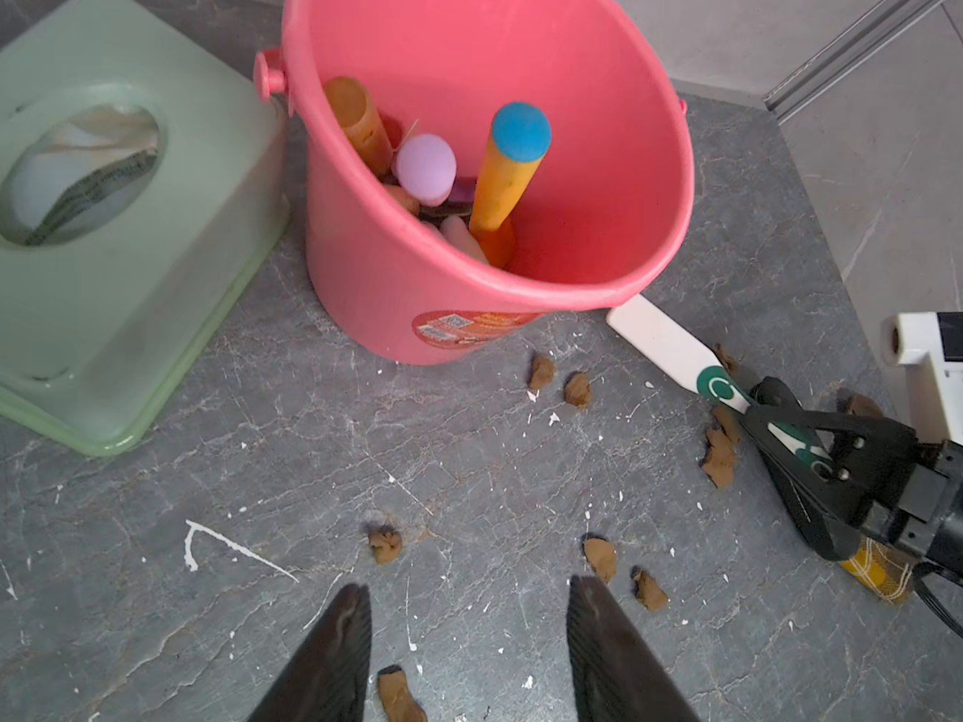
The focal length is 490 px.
[request] Estimate the sideways and vertical offset of the coral-pink bucket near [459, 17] from the gripper's line of sight.
[reply] Left by 1 centimetre, up by 12 centimetres.
[request] In the direction the gripper is pointing, how far off is the coral-pink bucket?
[reply] Around 27 centimetres.
[request] Verify: TCP axis passes within 1 centimetre of the red-orange label.
[reply] No.
